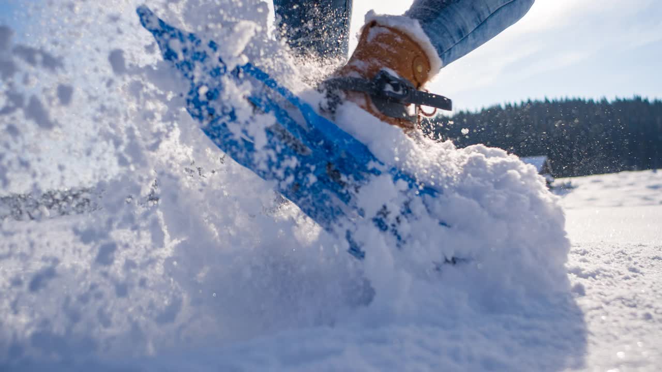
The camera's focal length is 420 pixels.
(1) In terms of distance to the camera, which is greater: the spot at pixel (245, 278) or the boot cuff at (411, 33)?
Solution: Looks like the boot cuff at (411, 33).
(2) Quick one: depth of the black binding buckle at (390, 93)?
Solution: It's roughly 23.1 inches from the lens.
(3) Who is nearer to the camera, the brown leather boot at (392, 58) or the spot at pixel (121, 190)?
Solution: The spot at pixel (121, 190), it seems.
